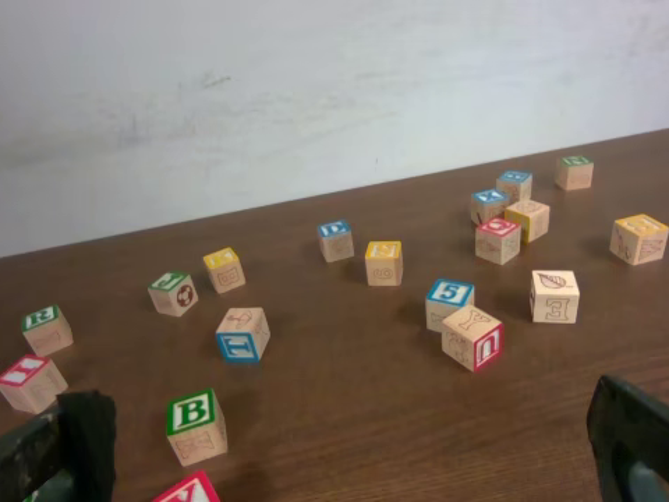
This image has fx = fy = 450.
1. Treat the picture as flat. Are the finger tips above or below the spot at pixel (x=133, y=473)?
In the picture, the finger tips are above the spot at pixel (x=133, y=473).
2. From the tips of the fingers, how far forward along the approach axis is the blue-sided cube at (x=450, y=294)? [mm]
About 229 mm along the axis.
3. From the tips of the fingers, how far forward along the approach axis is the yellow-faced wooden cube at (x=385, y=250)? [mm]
306 mm more.
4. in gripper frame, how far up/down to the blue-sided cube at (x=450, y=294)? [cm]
The TCP, moving up or down in the tool frame to center on the blue-sided cube at (x=450, y=294), needs to go 11.1 cm down.
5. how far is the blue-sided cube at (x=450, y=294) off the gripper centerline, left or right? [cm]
For the blue-sided cube at (x=450, y=294): 8.6 cm to the right.
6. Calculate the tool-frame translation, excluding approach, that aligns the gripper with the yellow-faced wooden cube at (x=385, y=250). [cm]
In the gripper frame, pointing the fingers straight at the yellow-faced wooden cube at (x=385, y=250) calls for a shift of 4.3 cm to the right and 11.1 cm down.
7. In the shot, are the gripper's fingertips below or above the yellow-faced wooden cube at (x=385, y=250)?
The gripper's fingertips appear below the yellow-faced wooden cube at (x=385, y=250) in the shot.
